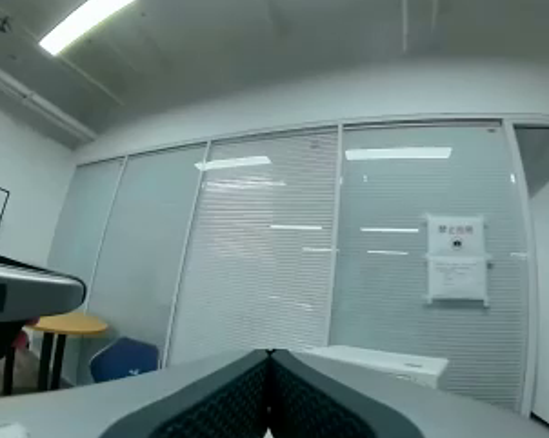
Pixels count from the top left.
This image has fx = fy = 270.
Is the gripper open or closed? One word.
Closed

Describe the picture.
A gripper points over a grey surface toward a wall of glass panels with blinds and posted paper signs, with a blue chair and a round table to the left.

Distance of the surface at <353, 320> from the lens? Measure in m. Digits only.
1.39

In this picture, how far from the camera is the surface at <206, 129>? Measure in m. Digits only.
2.28

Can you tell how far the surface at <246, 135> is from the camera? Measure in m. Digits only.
2.08

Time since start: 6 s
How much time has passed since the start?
6 s

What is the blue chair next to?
A round wooden table

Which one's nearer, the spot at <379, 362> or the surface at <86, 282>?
spot at <379, 362>

